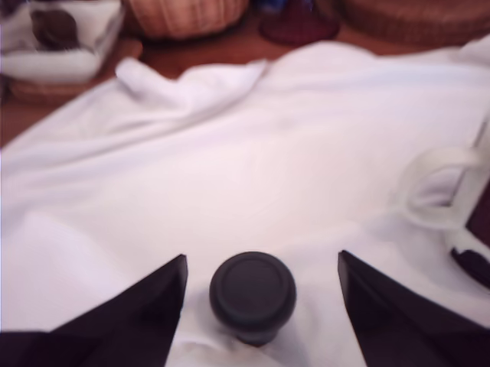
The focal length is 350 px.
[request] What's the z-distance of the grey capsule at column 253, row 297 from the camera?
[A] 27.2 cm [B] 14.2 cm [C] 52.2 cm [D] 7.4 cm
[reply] [B] 14.2 cm
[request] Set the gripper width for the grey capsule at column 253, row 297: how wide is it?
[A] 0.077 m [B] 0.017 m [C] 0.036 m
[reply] [C] 0.036 m
